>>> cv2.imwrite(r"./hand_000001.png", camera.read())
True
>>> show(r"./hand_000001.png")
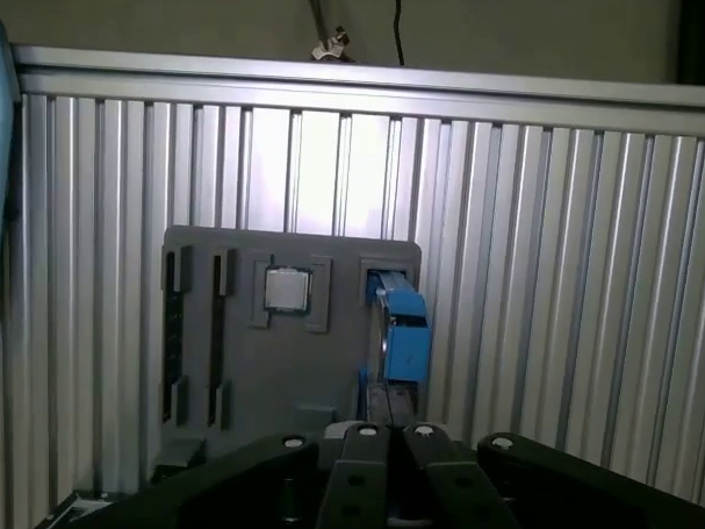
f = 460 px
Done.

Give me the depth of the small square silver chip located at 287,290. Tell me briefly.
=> Somewhere near 355 mm.
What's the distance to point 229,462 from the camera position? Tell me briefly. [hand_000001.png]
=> Roughly 97 mm from the viewpoint.
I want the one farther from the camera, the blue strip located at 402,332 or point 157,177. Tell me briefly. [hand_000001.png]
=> I'd go with point 157,177.
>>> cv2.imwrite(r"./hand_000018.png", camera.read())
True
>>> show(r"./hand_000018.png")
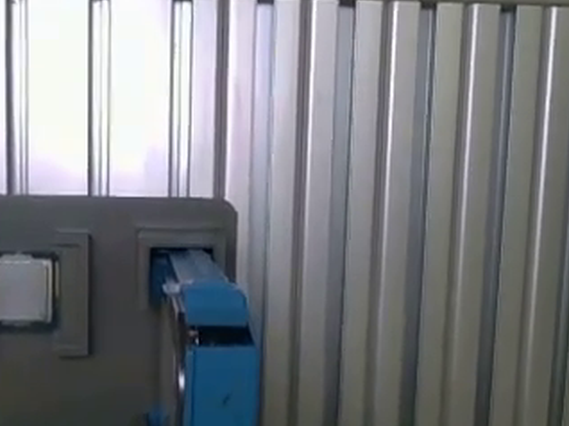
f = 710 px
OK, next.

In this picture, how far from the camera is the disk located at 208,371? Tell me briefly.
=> 189 mm.
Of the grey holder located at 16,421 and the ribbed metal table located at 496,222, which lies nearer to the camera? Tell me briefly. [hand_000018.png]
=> It looks like the grey holder is nearer.
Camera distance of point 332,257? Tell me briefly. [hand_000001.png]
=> I'd estimate 362 mm.
